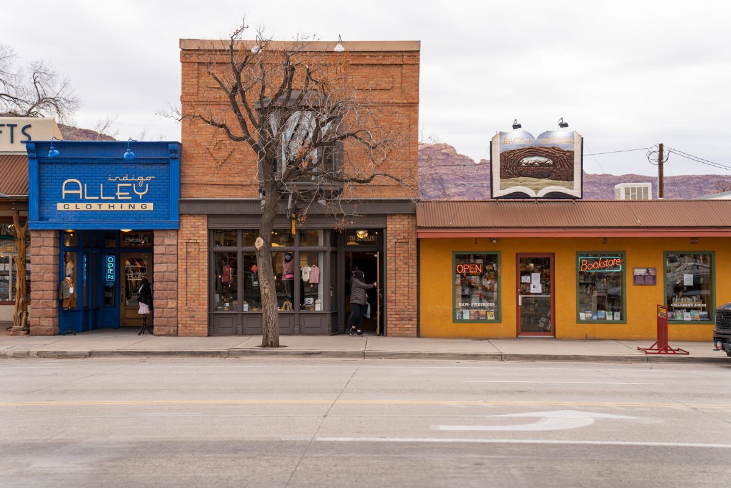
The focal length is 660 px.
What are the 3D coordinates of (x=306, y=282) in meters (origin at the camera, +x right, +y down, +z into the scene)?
(-1.65, 1.07, 18.48)

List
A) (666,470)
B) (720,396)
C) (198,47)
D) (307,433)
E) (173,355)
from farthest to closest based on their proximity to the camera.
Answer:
(198,47) → (173,355) → (720,396) → (307,433) → (666,470)

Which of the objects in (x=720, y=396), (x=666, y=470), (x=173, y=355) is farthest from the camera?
(x=173, y=355)

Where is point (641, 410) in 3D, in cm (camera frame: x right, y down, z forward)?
(378, 227, 903)

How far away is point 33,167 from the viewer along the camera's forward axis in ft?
59.2

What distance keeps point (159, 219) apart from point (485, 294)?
9.29 m

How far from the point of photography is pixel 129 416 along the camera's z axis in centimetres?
848

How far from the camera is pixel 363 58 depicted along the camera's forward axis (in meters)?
18.3

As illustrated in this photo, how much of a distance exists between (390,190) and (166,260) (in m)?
6.51

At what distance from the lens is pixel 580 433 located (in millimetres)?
7633

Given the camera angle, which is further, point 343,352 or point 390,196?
point 390,196

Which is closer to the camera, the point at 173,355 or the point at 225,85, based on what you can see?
the point at 173,355

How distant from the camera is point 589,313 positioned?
1823cm

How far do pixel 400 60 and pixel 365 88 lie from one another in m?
1.24

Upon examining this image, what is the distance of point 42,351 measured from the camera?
15.5 metres

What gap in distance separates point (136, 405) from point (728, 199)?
55.9ft

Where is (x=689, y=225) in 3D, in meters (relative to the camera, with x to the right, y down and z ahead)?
(8.57, -0.49, 17.45)

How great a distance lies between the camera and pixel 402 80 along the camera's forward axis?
1836cm

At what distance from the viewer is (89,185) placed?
18.2 meters

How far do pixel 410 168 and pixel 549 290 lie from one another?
515 centimetres

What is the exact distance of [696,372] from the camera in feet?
43.6

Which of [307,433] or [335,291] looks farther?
[335,291]

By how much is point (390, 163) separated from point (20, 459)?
13.2 metres
